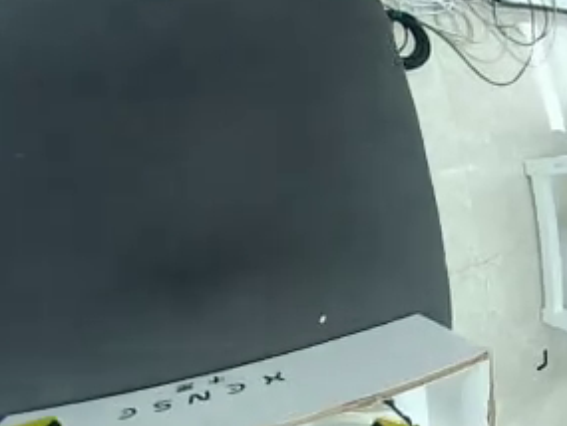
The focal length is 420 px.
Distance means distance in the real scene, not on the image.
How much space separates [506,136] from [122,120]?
50.86 inches

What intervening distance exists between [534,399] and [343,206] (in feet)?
4.949

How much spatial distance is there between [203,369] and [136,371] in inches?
2.13

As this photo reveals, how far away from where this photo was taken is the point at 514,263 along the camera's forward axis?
1246 millimetres

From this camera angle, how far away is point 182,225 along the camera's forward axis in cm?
30.3

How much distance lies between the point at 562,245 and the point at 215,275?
4.691 ft

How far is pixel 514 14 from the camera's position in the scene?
1.253m

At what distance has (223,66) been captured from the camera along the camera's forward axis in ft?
1.015

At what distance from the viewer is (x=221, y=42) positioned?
30.9 cm

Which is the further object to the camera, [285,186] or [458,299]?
[458,299]

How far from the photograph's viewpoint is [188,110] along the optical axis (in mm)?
304

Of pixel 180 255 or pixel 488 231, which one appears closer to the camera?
pixel 180 255

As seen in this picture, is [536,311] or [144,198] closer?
[144,198]

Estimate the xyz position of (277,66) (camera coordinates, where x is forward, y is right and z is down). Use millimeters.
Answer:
(317, -1, -115)

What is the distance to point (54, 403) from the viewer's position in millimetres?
282

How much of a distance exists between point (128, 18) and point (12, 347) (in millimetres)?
285

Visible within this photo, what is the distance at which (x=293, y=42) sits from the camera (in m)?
0.319

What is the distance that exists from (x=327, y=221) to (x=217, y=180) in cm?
8.9

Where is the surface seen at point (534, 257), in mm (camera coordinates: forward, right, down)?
(1265, 878, 115)

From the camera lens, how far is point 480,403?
24.5 cm

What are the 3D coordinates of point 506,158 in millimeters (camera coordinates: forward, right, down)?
(1237, 736, -202)
